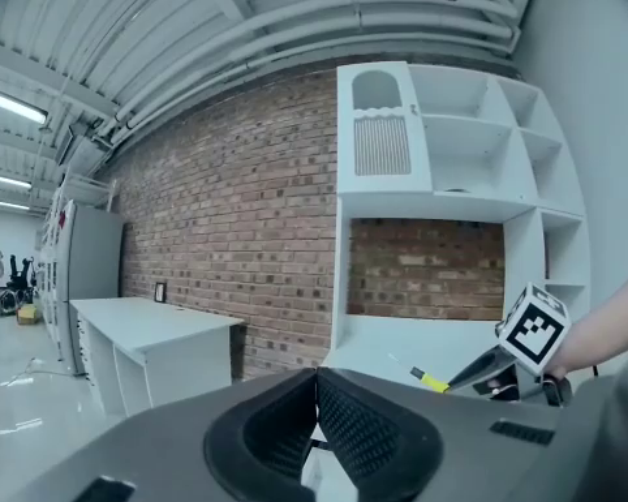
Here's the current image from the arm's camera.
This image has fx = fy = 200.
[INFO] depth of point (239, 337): 103.5 centimetres
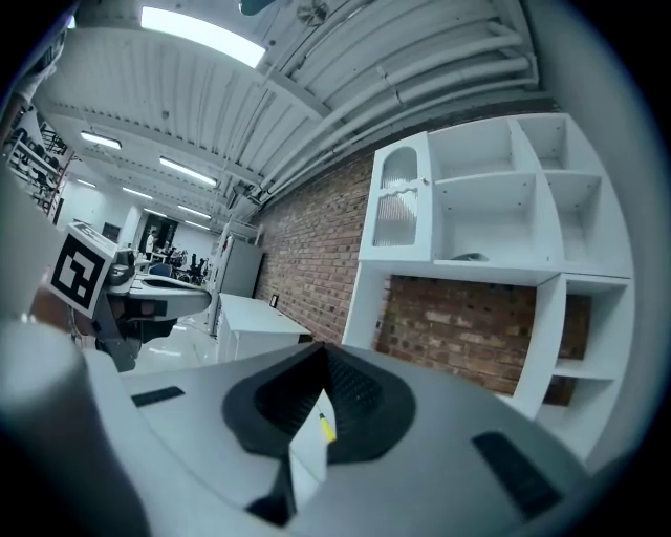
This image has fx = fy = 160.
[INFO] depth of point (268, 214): 301.6 centimetres
